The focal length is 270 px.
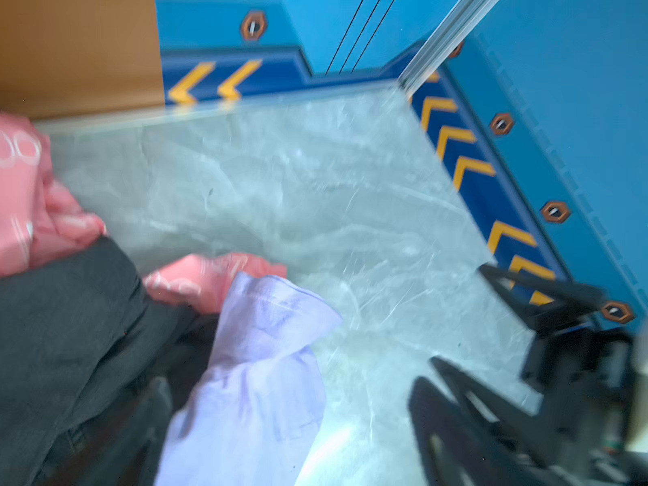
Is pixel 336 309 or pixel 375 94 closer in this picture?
pixel 336 309

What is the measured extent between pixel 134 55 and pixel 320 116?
0.32 meters

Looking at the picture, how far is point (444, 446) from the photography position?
8.5 centimetres

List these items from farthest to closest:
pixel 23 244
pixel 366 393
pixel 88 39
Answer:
1. pixel 366 393
2. pixel 88 39
3. pixel 23 244

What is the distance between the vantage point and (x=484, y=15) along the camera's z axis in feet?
1.95

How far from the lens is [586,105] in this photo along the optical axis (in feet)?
1.72

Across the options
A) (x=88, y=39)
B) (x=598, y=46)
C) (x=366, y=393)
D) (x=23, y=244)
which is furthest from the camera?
(x=598, y=46)

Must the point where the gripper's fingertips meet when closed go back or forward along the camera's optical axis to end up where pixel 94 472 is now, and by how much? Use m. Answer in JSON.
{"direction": "back", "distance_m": 0.040}

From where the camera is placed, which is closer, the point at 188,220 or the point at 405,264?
the point at 188,220

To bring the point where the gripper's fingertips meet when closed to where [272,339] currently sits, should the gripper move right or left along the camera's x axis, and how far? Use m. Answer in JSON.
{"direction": "left", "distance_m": 0.038}

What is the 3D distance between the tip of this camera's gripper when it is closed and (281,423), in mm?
205

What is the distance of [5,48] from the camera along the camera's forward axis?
10.04 inches

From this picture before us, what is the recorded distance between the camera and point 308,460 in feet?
1.18

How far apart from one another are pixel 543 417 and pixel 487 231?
56.8cm

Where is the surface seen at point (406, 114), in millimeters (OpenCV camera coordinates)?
(190, -285, 665)

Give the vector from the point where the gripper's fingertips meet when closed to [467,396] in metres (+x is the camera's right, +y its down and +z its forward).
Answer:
(0.123, 0.063, 0.135)

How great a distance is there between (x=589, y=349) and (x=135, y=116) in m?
0.59

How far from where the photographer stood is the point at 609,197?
534mm

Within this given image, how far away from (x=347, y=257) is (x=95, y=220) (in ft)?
1.17

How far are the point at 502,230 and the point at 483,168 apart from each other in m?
0.14

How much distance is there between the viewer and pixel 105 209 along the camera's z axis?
0.33 meters

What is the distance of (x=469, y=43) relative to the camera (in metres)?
0.63

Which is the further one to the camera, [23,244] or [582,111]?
[582,111]

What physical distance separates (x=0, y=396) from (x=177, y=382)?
0.425 feet

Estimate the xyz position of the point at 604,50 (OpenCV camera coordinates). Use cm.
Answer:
(45.2, -29.4, 49.1)

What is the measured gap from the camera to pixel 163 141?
0.39m

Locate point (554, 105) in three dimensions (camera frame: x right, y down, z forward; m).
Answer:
(0.427, -0.241, 0.557)
